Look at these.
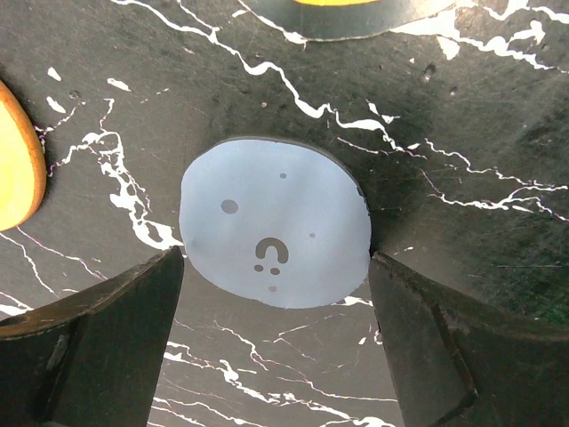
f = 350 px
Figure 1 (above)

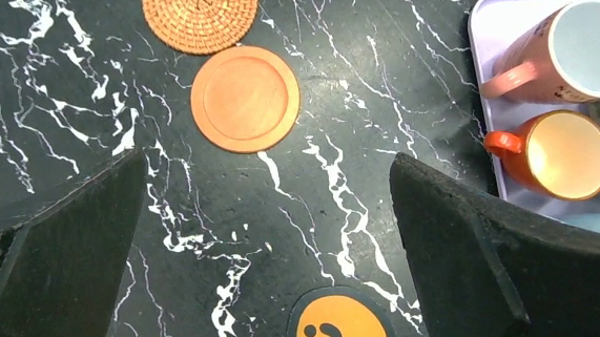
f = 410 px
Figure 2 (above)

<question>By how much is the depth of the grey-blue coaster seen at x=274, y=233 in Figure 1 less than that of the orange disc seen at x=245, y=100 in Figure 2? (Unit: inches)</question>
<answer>7.8 inches</answer>
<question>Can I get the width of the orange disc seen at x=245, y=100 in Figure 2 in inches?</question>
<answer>3.5 inches</answer>
